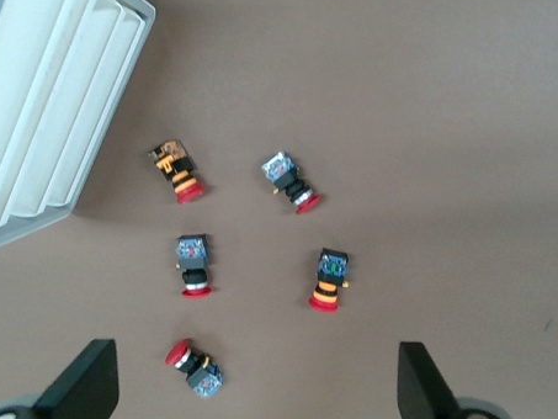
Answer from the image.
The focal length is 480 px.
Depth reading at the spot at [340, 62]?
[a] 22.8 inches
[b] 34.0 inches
[a]
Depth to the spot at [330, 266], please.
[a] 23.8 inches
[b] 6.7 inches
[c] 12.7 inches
[a]
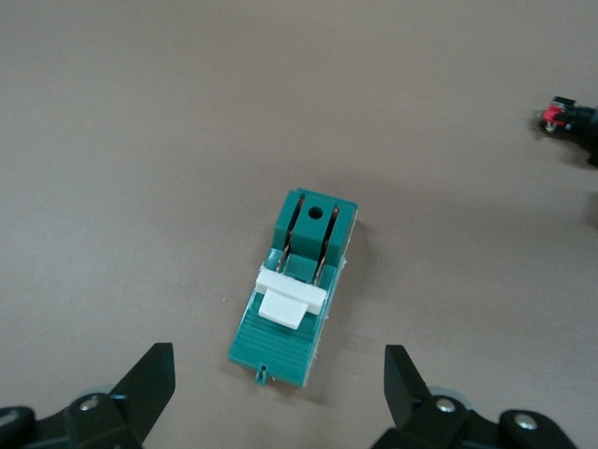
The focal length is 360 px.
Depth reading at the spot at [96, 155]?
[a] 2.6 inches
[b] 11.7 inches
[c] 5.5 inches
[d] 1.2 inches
[b]
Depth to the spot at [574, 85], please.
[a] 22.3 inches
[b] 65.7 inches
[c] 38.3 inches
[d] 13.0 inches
[d]
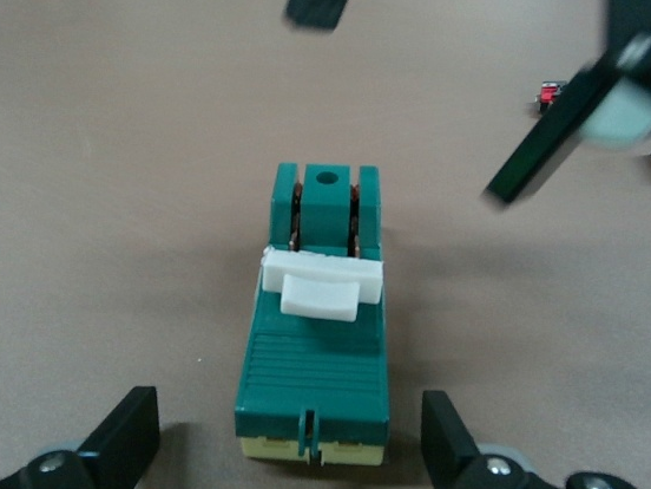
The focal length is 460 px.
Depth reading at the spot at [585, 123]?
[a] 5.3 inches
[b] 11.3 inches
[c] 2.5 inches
[a]
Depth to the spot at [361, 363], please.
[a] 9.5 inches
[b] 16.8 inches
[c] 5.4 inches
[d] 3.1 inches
[c]
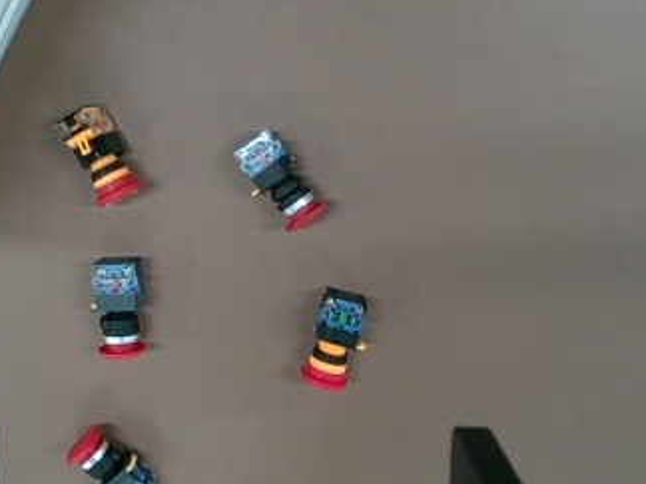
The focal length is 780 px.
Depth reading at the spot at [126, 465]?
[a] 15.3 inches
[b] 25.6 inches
[b]
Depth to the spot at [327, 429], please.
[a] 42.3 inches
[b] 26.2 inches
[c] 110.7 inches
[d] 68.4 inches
[b]
